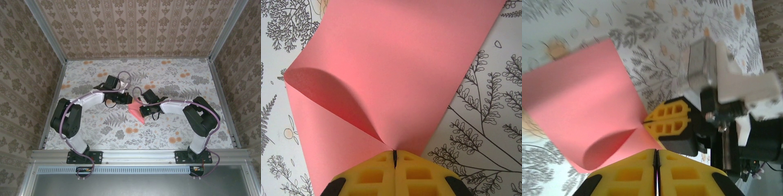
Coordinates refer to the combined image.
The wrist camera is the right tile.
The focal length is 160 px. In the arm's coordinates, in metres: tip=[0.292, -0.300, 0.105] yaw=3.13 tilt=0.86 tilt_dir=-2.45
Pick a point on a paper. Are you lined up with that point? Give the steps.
Paper: pixel (579, 106)
Spot straight below the gripper: (597, 137)
Offset right in the image ≈ -0.017 m
Offset up in the image ≈ 0.031 m
Image right, in the arm's axes = (cos(yaw), sin(yaw)) = (cos(3.13), sin(3.13)) = (-1.000, 0.012)
Image up, in the arm's axes = (-sin(yaw), cos(yaw)) = (-0.012, -1.000)
Move = offset right × image right + offset up × image up = -0.017 × (-1.000, 0.012) + 0.031 × (-0.012, -1.000) = (0.017, -0.031) m
Goal = tip + move = (0.292, -0.300) + (0.017, -0.031) = (0.309, -0.331) m
Length of the move = √(0.017² + (-0.031)²) = 0.035 m
Lined up (within 0.02 m)? 0.035 ≥ 0.02, so no
